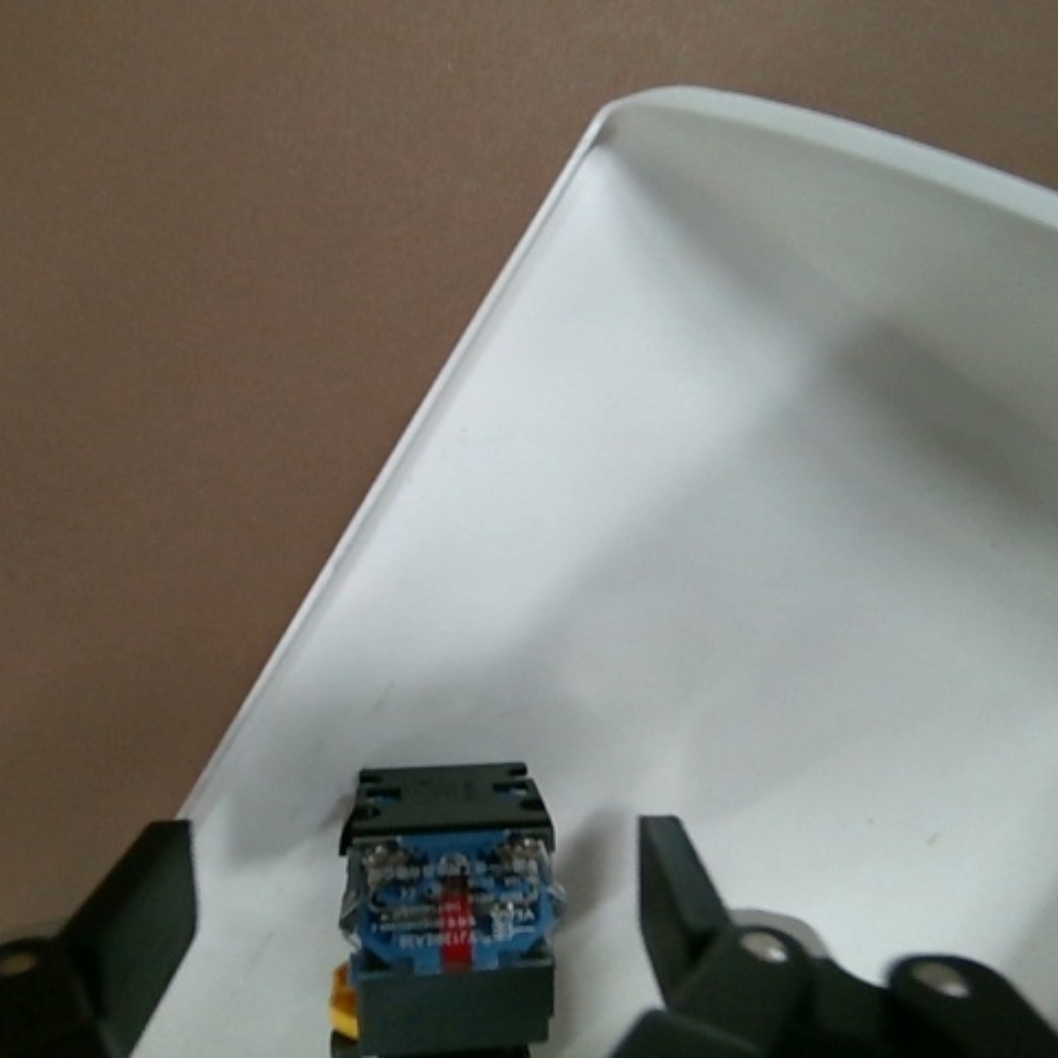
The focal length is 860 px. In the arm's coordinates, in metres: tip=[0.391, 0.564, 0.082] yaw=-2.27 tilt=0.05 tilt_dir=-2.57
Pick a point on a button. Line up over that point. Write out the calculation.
Button: pixel (448, 904)
Spot straight below the gripper: (416, 842)
Gap right in the image ≈ 0.006 m
Gap up in the image ≈ 0.000 m
Image right, in the arm's axes = (cos(yaw), sin(yaw)) = (cos(-2.27), sin(-2.27)) = (-0.644, -0.765)
Image up, in the arm's axes = (-sin(yaw), cos(yaw)) = (0.765, -0.644)
Move = gap right × image right + gap up × image up = 0.006 × (-0.644, -0.765) + 0.000 × (0.765, -0.644) = (-0.004, -0.005) m
Goal = tip + move = (0.391, 0.564) + (-0.004, -0.005) = (0.387, 0.559) m
Distance to move = √((-0.004)² + (-0.005)²) = 0.006 m
Already lined up (within 0.02 m)? 0.006 < 0.02, so yes
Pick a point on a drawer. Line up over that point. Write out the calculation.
Drawer: pixel (821, 508)
Spot straight below the gripper: (416, 842)
Gap right in the image ≈ 0.082 m
Gap up in the image ≈ 0.062 m
Image right, in the arm's axes = (cos(yaw), sin(yaw)) = (cos(-2.27), sin(-2.27)) = (-0.644, -0.765)
Image up, in the arm's axes = (-sin(yaw), cos(yaw)) = (0.765, -0.644)
Move = gap right × image right + gap up × image up = 0.082 × (-0.644, -0.765) + 0.062 × (0.765, -0.644) = (-0.005, -0.103) m
Goal = tip + move = (0.391, 0.564) + (-0.005, -0.103) = (0.386, 0.461) m
Distance to move = √((-0.005)² + (-0.103)²) = 0.103 m
Already lined up (within 0.02 m)? 0.103 ≥ 0.02, so no
